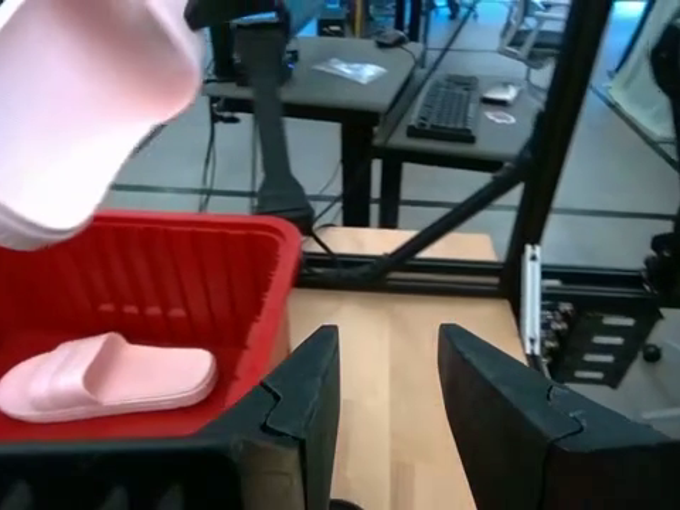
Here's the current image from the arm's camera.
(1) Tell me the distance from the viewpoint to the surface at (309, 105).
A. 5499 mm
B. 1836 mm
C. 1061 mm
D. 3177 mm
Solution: C
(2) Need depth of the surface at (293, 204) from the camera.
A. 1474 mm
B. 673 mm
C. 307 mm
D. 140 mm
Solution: B
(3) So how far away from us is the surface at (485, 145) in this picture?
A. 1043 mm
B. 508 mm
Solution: A
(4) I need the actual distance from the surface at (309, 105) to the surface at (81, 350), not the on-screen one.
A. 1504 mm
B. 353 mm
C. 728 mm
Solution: C
